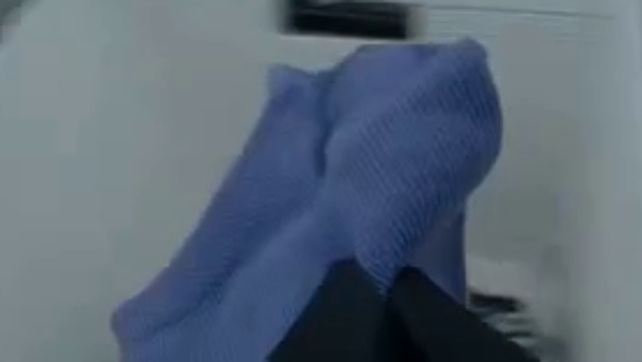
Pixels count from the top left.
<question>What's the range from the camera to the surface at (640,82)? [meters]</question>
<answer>0.30</answer>
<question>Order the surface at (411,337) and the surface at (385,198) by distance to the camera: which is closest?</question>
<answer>surface at (411,337)</answer>
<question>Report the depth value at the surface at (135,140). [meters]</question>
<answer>0.47</answer>
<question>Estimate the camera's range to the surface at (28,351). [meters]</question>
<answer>0.39</answer>
